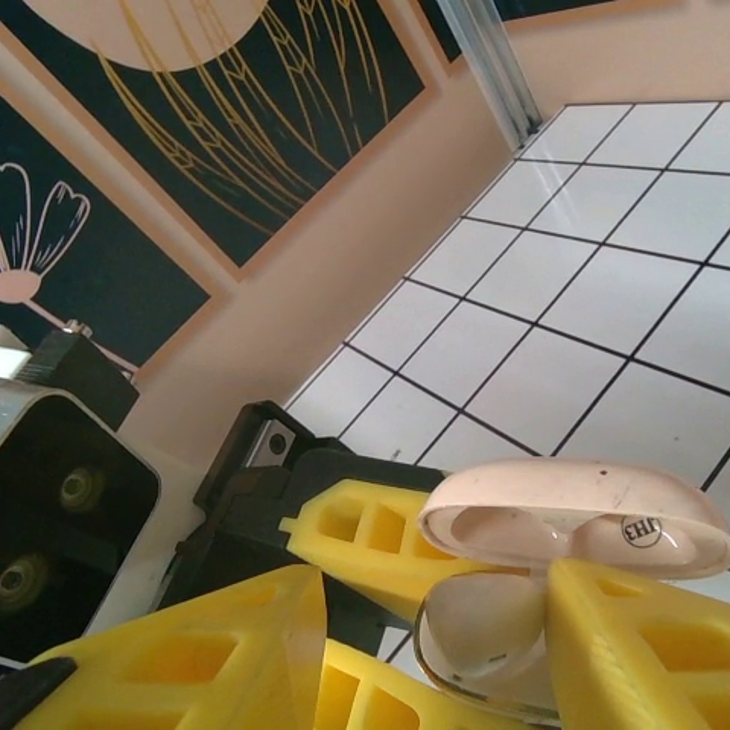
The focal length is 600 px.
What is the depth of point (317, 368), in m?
0.675
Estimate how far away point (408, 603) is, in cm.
12.9
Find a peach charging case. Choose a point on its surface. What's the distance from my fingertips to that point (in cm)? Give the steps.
Where the fingertips would meet: at (435, 593), depth ≈ 9.3 cm
Peach charging case: at (519, 516), depth ≈ 10.8 cm
Forward = object depth - fingertip depth = 10.8 - 9.3 = 1.5 cm
Right of the fingertips ≈ 1.5 cm
Down from the fingertips ≈ -0.8 cm
Distance = √(forward² + right² + down²) = √(1.5² + 1.5² + (-0.8)²) = 2.3 cm
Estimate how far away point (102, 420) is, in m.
0.114
